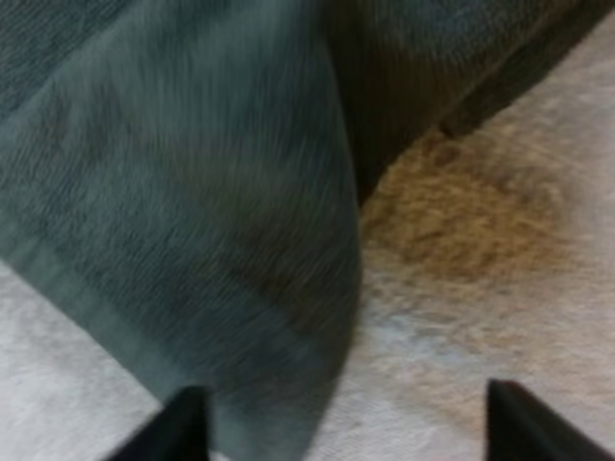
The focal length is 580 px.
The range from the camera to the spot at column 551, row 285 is 22.1 cm.
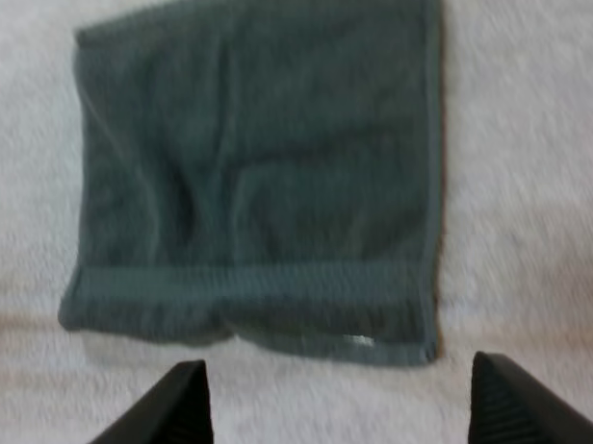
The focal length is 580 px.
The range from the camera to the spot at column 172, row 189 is 43.1 cm.
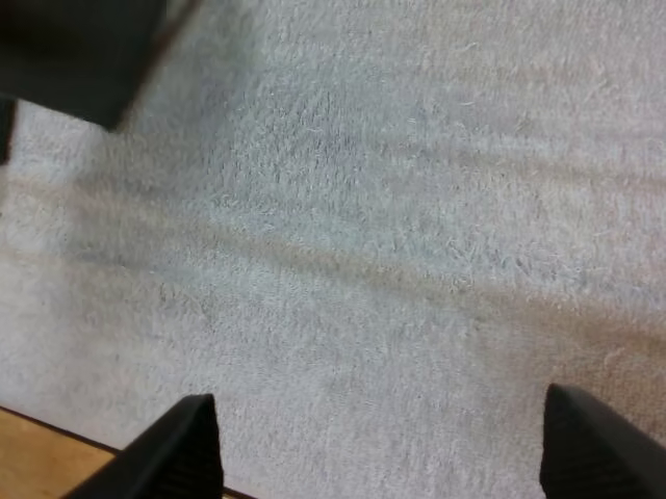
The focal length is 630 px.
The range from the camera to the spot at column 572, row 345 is 29.9 cm.
